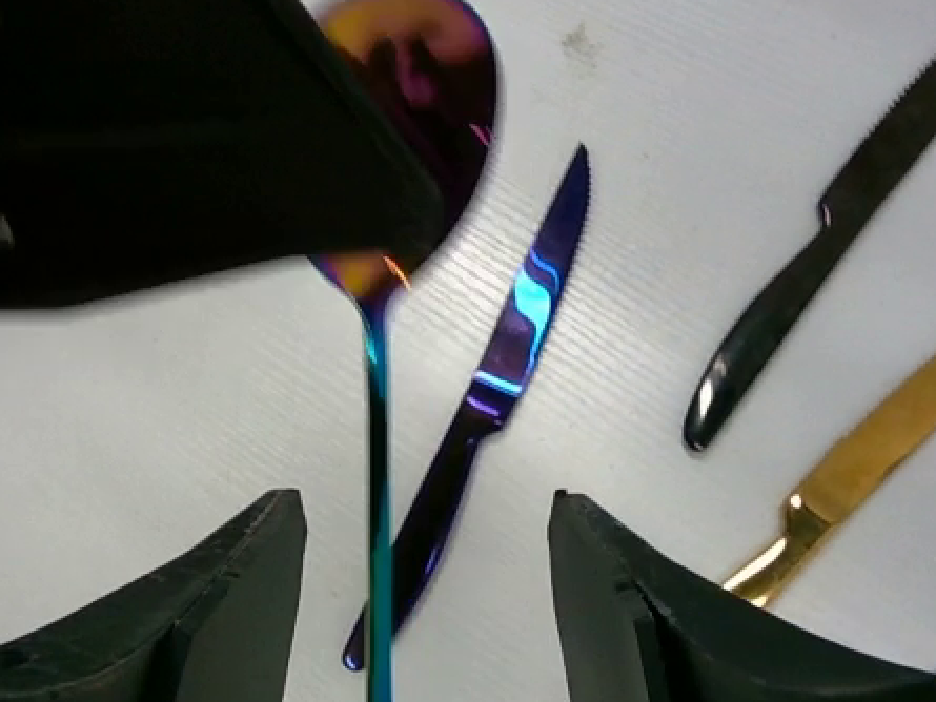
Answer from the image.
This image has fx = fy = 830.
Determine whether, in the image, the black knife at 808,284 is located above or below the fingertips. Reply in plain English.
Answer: In the image, the black knife at 808,284 is above the fingertips.
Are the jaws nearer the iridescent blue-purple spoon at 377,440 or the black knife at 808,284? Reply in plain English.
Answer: the iridescent blue-purple spoon
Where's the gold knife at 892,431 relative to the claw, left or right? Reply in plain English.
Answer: Right!
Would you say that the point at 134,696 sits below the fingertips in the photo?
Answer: Yes
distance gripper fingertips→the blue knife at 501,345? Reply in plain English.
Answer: approx 16.7 cm
